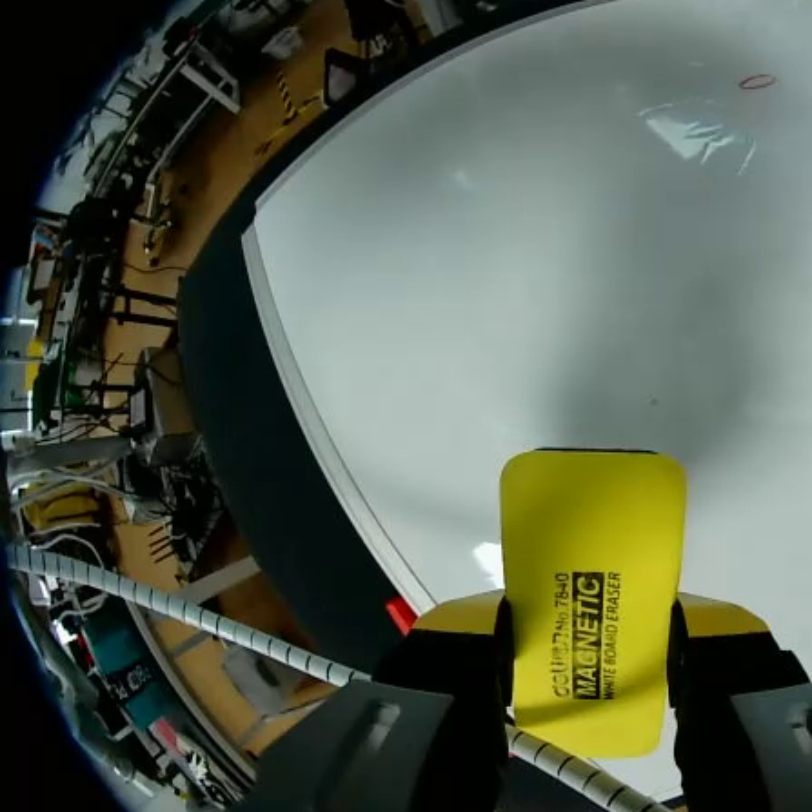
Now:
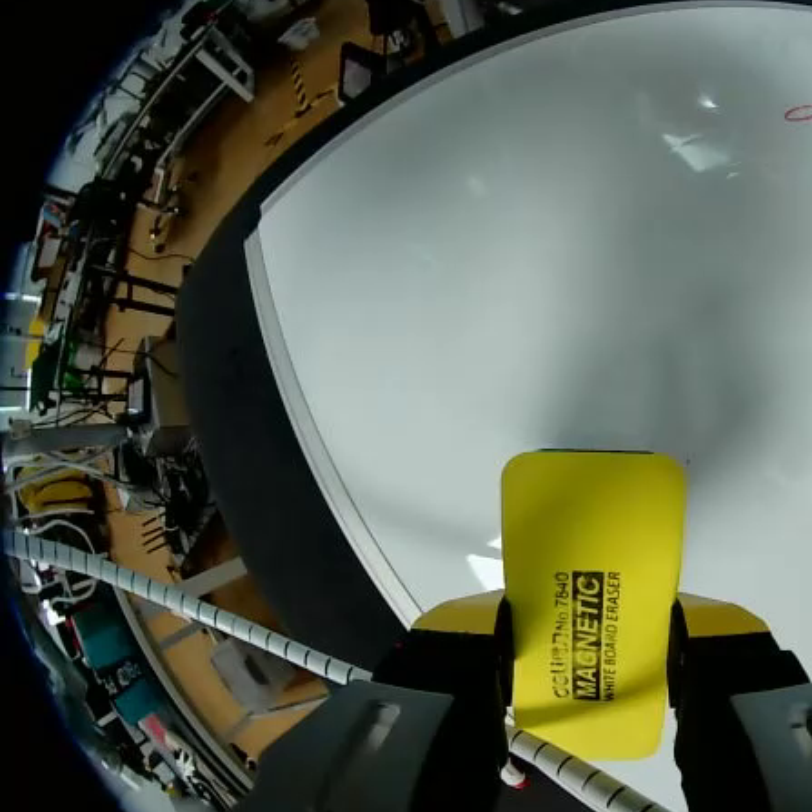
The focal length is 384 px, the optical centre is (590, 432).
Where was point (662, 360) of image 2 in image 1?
[654, 340]
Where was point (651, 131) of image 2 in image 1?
[631, 117]
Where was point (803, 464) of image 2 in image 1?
[800, 436]
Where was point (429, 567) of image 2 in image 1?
[438, 555]
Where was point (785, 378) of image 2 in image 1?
[777, 353]
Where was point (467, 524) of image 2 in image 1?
[477, 512]
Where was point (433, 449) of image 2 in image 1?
[437, 439]
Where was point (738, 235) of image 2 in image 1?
[723, 215]
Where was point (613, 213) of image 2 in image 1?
[599, 201]
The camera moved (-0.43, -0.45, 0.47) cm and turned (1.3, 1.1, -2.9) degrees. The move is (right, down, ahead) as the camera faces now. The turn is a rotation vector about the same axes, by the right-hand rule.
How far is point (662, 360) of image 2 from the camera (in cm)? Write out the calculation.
Same point in image 1: (654, 340)
Lens distortion: small
Corrected for the turn = (654, 340) rotated by (-1.3, -1.1, 2.9) degrees = (650, 353)
Shift in x = 650 - 662 = -12 px
Pixels from centre = 650 - 590 = 60 px
Depth = (focal length * move right - pixels from centre * move ahead) / shift = (384 * (-0.43) - 60 * 0.47) / (-12) = (-165.12 - 28.2) / (-12) = -193.32 / (-12) = 16.1 cm
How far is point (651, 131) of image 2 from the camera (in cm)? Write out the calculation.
Same point in image 1: (631, 117)
Lens distortion: too large to triangulate
Depth by eye: about 16.5 cm
